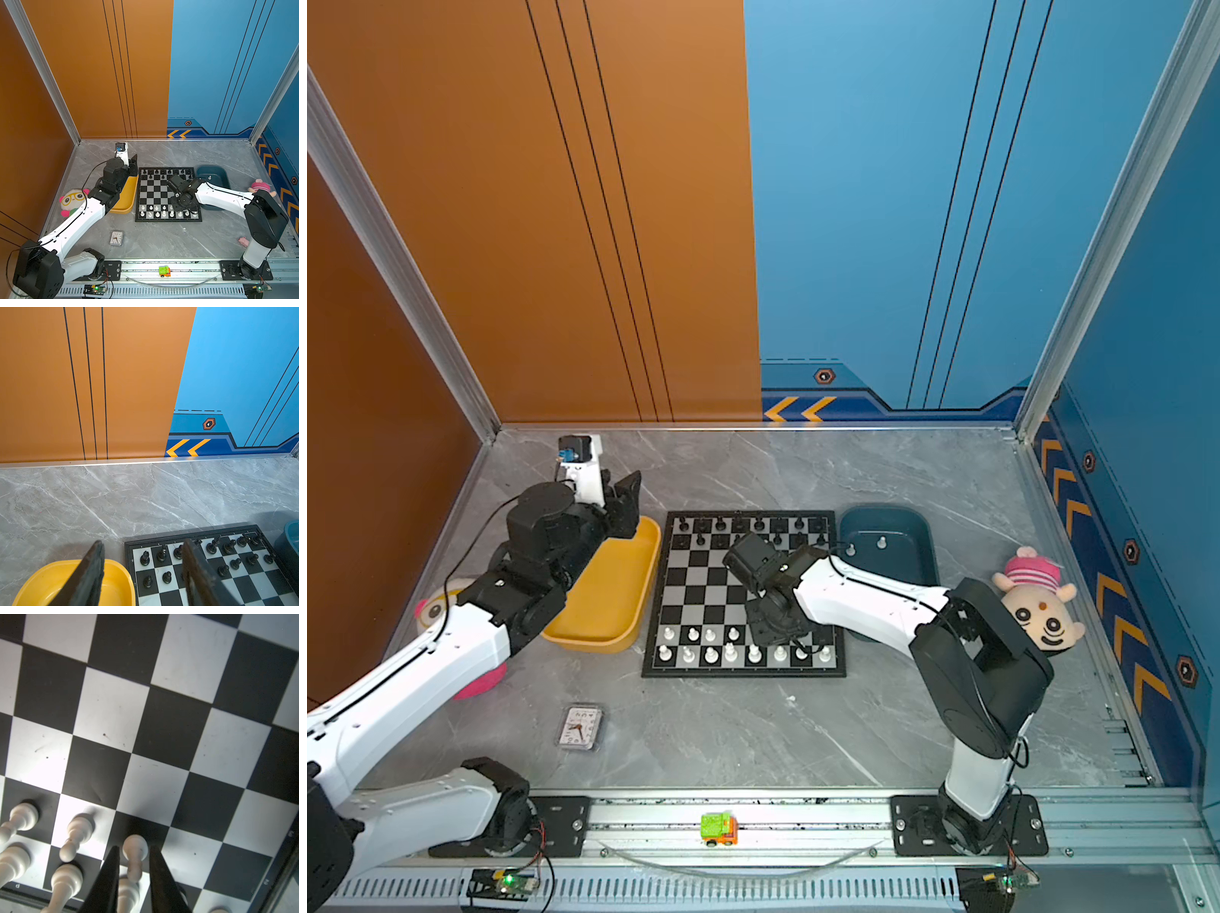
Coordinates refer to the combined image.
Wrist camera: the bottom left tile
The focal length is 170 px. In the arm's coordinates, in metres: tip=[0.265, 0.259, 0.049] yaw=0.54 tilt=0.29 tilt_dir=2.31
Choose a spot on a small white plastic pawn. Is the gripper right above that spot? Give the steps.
Small white plastic pawn: pixel (134, 857)
Where the gripper would land: (132, 854)
Offset right in the image ≈ 0.001 m
Offset up in the image ≈ -0.002 m
Image right, in the arm's axes = (cos(yaw), sin(yaw)) = (cos(0.54), sin(0.54)) = (0.858, 0.514)
Image up, in the arm's axes = (-sin(yaw), cos(yaw)) = (-0.514, 0.858)
Move = offset right × image right + offset up × image up = 0.001 × (0.858, 0.514) + (-0.002) × (-0.514, 0.858) = (0.002, -0.001) m
Target = tip + move = (0.265, 0.259) + (0.002, -0.001) = (0.267, 0.258) m
Distance to move = √(0.002² + (-0.001)²) = 0.002 m
Lined up (within 0.02 m)? 0.002 < 0.02, so yes
